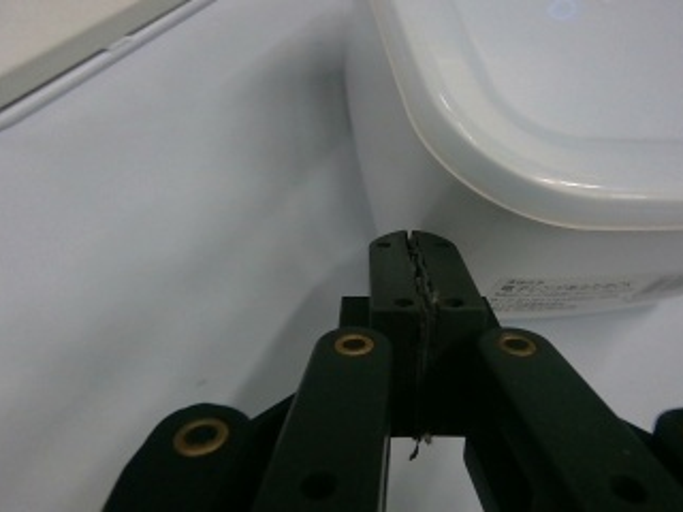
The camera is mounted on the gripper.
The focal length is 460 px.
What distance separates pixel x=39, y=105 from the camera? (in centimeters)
Around 15.4 centimetres.
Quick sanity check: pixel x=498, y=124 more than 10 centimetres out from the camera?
Nope.
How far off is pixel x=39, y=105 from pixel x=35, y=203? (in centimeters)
Around 4.0 centimetres.
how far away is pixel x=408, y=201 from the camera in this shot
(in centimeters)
Around 10.4 centimetres.
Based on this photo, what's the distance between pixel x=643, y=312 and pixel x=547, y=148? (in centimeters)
Around 9.2 centimetres.
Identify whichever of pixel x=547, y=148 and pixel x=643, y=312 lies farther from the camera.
Pixel x=643, y=312.
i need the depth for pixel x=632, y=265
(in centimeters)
Around 10.5 centimetres.
